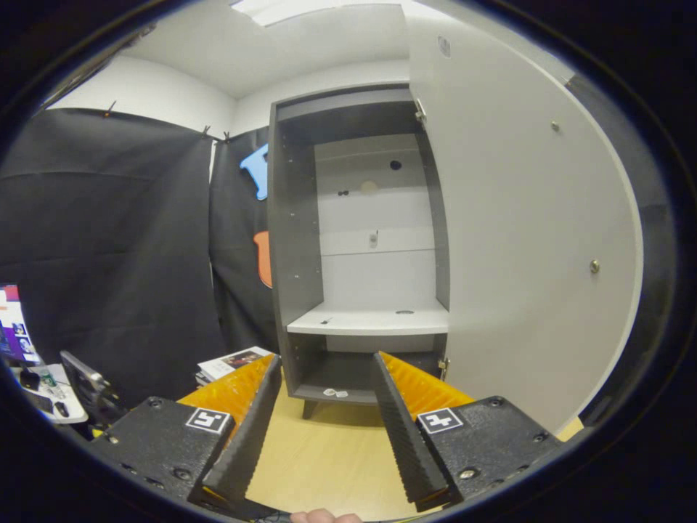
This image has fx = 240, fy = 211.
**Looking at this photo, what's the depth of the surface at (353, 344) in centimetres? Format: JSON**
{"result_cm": 74.0}

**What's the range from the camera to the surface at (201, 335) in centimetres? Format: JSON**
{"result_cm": 95.4}

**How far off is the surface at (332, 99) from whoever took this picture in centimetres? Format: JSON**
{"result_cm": 45.6}

